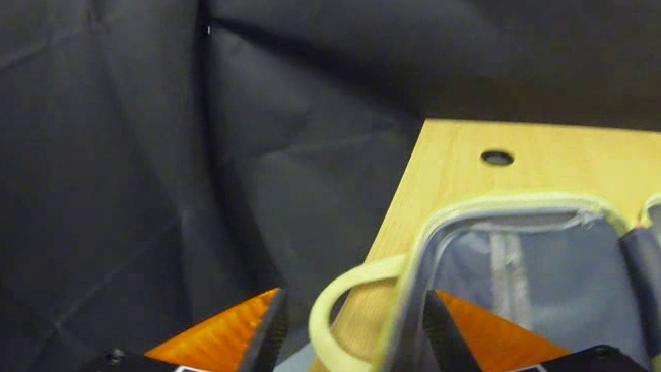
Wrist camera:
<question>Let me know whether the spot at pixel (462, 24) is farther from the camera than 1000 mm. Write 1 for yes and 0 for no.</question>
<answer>0</answer>
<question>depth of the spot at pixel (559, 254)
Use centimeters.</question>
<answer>24.7 cm</answer>
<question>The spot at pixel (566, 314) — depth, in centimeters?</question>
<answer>19.4 cm</answer>
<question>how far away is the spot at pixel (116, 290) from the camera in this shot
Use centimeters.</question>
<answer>52.4 cm</answer>
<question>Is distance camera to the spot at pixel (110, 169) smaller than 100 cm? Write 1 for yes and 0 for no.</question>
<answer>1</answer>
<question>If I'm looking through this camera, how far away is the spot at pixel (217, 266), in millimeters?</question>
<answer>746 mm</answer>
